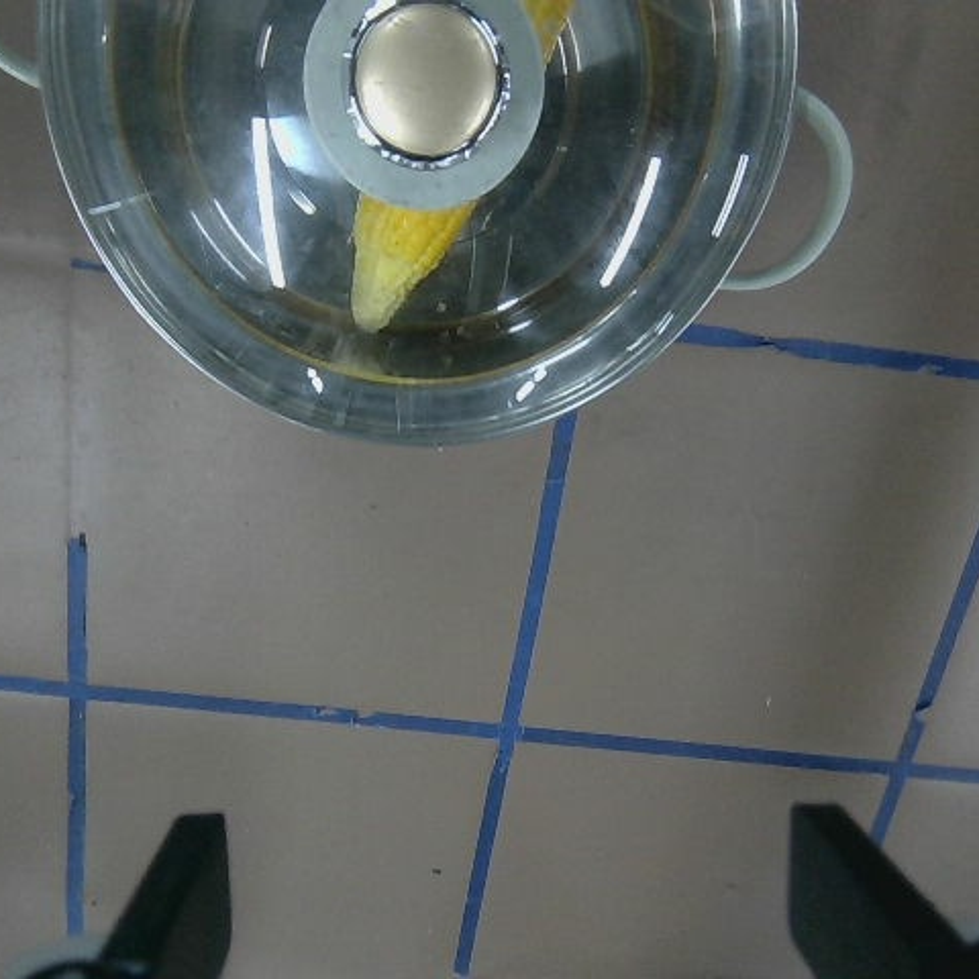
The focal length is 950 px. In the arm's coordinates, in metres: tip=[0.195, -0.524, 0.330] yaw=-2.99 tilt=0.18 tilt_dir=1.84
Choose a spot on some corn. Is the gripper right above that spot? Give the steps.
Corn: pixel (402, 243)
Where the gripper would land: (441, 413)
Gap right in the picture ≈ -0.016 m
Gap up in the picture ≈ 0.087 m
Picture right, in the arm's axes = (cos(yaw), sin(yaw)) = (cos(-2.99), sin(-2.99)) = (-0.989, -0.151)
Picture up, in the arm's axes = (-sin(yaw), cos(yaw)) = (0.151, -0.989)
Move = gap right × picture right + gap up × picture up = -0.016 × (-0.989, -0.151) + 0.087 × (0.151, -0.989) = (0.029, -0.084) m
New position = tip + move = (0.195, -0.524) + (0.029, -0.084) = (0.224, -0.608) m
Length of the move = √(0.029² + (-0.084)²) = 0.089 m
Lined up (within 0.02 m)? 0.089 ≥ 0.02, so no
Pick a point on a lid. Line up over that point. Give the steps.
Lid: pixel (308, 260)
Where the gripper would land: (441, 413)
Gap right in the picture ≈ -0.058 m
Gap up in the picture ≈ 0.080 m
Picture right, in the arm's axes = (cos(yaw), sin(yaw)) = (cos(-2.99), sin(-2.99)) = (-0.989, -0.151)
Picture up, in the arm's axes = (-sin(yaw), cos(yaw)) = (0.151, -0.989)
Move = gap right × picture right + gap up × picture up = -0.058 × (-0.989, -0.151) + 0.080 × (0.151, -0.989) = (0.069, -0.070) m
New position = tip + move = (0.195, -0.524) + (0.069, -0.070) = (0.264, -0.594) m
Length of the move = √(0.069² + (-0.070)²) = 0.098 m
Lined up before moving (within 0.02 m)? 0.098 ≥ 0.02, so no
